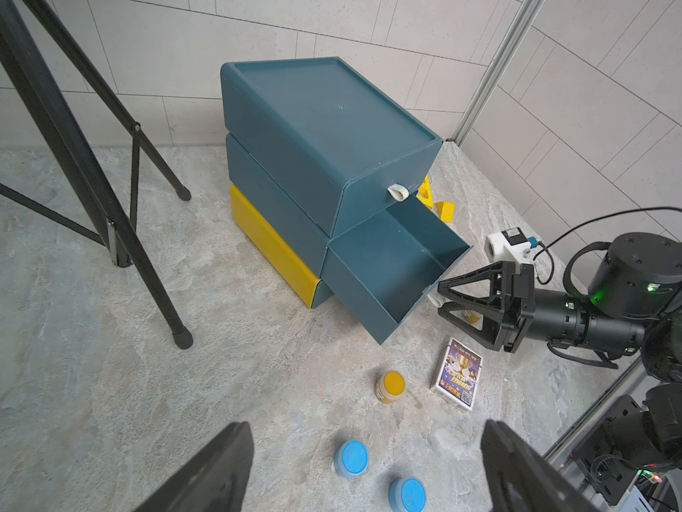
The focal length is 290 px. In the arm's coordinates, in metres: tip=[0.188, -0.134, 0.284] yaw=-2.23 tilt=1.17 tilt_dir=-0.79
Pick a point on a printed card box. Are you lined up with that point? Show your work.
Printed card box: at (455, 374)
Spot straight below the gripper: (289, 487)
Error right in the image: about 0.217 m
Error up in the image: about 0.129 m
Image right, in the arm's axes = (cos(yaw), sin(yaw)) = (cos(-2.23), sin(-2.23)) = (-0.612, -0.790)
Image up, in the arm's axes = (-sin(yaw), cos(yaw)) = (0.790, -0.612)
Move = error right * image right + error up * image up = 0.217 * (-0.612, -0.790) + 0.129 * (0.790, -0.612) = (-0.031, -0.250) m
Goal = tip + move = (0.188, -0.134) + (-0.031, -0.250) = (0.157, -0.384) m
Length of the move = sqrt((-0.031)^2 + (-0.250)^2) = 0.252 m
Lined up (within 0.02 m)? 0.252 >= 0.02, so no
